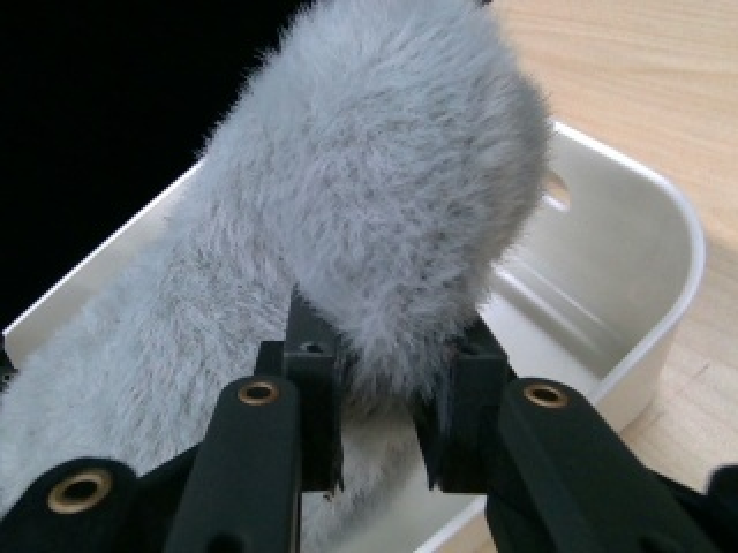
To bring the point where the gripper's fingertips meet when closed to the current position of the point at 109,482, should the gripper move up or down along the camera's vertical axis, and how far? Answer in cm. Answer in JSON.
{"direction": "down", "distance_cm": 1.7}

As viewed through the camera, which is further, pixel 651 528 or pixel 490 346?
pixel 490 346

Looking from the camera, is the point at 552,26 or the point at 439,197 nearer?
the point at 439,197

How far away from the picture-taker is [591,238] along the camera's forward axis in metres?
0.20

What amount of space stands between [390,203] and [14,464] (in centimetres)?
14.8

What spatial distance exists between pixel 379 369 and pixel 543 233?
0.16m

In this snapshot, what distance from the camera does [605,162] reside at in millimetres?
162

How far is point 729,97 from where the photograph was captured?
267mm

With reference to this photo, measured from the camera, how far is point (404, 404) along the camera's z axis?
88 millimetres

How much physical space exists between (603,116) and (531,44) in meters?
0.09

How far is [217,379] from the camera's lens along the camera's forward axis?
104 millimetres

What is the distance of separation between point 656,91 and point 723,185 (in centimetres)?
7.3

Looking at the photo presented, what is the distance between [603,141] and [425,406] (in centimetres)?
24.5

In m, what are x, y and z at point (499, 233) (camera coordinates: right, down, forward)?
(0.021, -0.007, 0.083)

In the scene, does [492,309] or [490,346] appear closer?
[490,346]

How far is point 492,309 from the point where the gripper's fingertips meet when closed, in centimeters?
15.2

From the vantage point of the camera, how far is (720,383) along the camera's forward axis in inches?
7.93

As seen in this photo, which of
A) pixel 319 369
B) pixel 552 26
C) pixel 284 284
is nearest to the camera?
pixel 319 369

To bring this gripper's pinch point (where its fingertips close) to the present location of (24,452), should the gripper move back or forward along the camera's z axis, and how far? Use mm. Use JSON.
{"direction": "forward", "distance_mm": 32}

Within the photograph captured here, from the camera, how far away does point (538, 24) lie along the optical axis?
354 millimetres

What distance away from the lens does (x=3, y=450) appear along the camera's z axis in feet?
0.49

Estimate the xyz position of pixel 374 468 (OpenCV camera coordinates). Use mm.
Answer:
(1, 36, 93)

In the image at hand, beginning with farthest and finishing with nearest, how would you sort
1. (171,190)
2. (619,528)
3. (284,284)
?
(171,190) > (284,284) > (619,528)

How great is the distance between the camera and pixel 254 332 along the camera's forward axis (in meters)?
0.10

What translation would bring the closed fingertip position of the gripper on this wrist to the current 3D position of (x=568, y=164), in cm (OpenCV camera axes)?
(7.1, -4.5, 6.8)

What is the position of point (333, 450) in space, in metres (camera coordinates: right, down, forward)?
(-0.006, 0.027, 0.077)

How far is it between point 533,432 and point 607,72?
0.30 m
